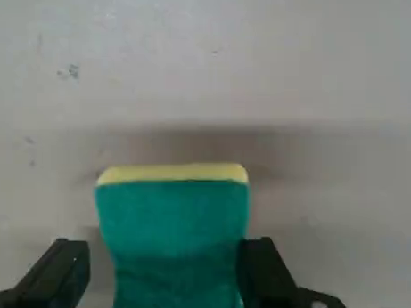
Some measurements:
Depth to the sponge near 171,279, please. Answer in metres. 0.151 metres
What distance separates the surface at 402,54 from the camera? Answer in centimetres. 16.6 centimetres
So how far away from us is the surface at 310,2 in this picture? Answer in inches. 6.3 inches
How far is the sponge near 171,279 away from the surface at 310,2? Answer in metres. 0.141 metres
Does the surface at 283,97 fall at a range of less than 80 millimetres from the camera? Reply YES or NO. NO
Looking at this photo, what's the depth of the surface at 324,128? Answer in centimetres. 17.2 centimetres
